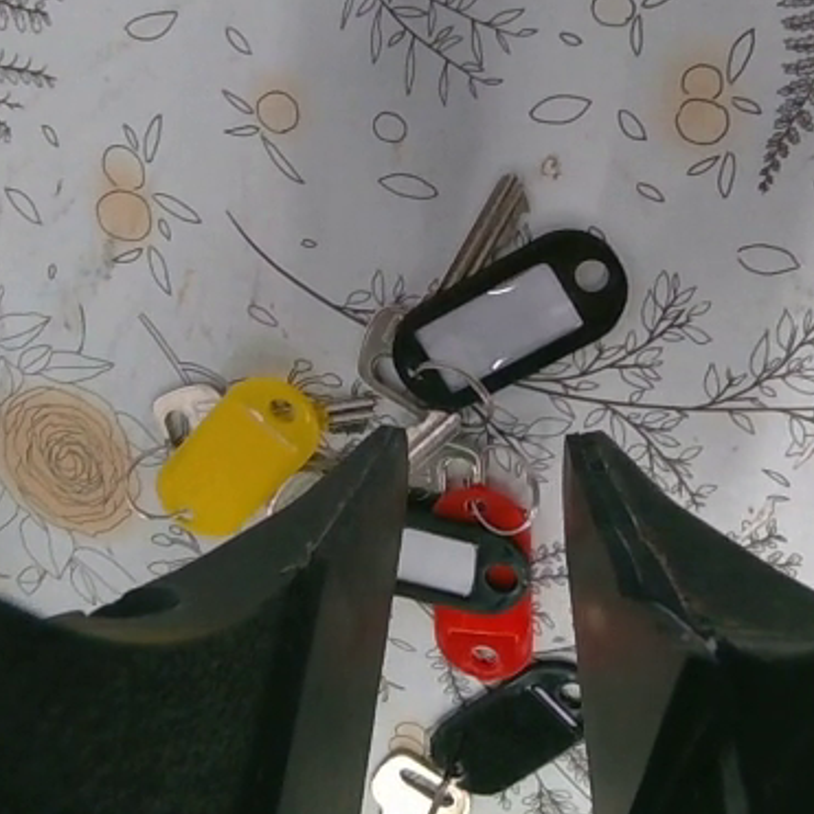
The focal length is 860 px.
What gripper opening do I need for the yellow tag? around 2.1 centimetres
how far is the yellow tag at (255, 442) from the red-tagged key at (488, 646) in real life around 6.8 centimetres
